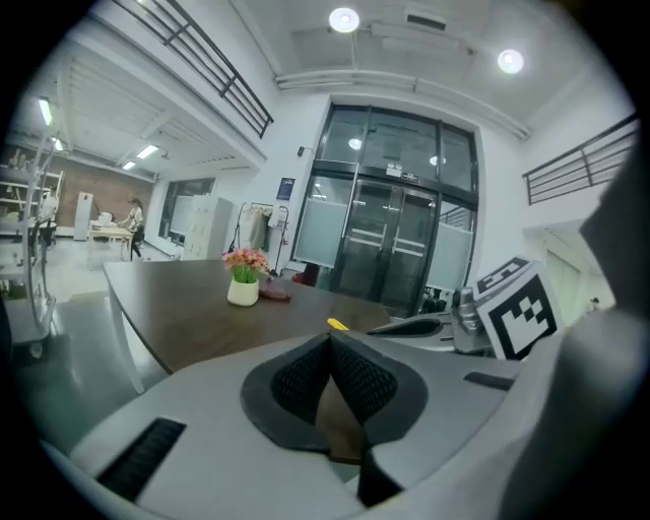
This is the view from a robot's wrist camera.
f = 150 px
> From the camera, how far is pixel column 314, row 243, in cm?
about 306.0 cm
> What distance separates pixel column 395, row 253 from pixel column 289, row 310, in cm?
about 264.8 cm
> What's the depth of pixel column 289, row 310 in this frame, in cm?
about 54.8 cm
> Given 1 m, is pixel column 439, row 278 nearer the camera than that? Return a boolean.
false
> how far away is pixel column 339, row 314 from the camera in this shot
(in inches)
about 24.3 in
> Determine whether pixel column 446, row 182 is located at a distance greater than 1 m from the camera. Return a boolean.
true
